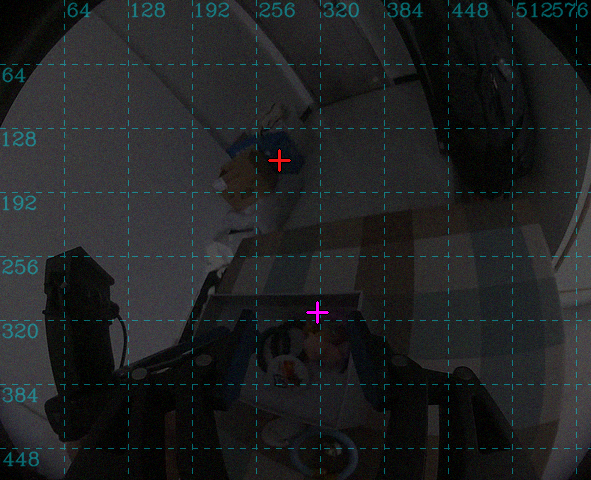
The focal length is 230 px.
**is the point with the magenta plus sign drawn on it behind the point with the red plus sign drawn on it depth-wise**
no

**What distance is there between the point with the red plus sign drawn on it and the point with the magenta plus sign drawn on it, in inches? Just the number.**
47.0

